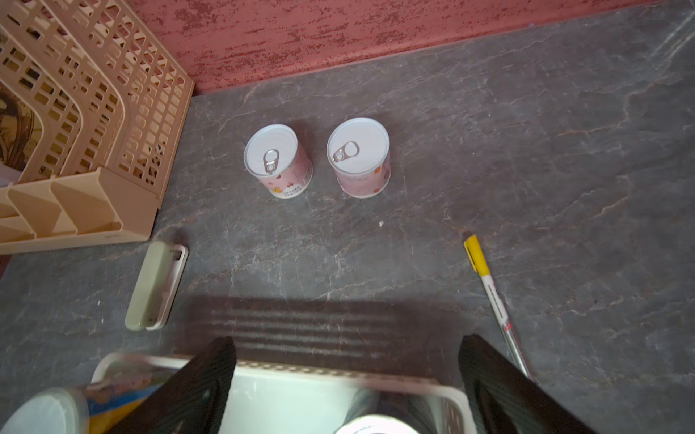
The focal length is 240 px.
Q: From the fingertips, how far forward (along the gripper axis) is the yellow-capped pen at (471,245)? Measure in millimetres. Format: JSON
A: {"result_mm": 168}
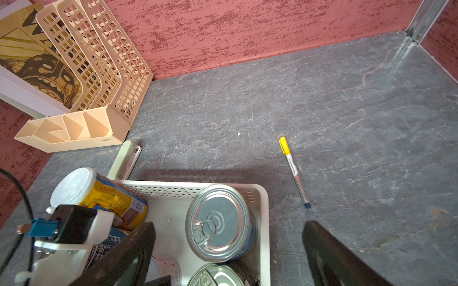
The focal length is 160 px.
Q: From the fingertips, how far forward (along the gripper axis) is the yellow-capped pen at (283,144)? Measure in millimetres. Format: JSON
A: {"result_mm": 245}
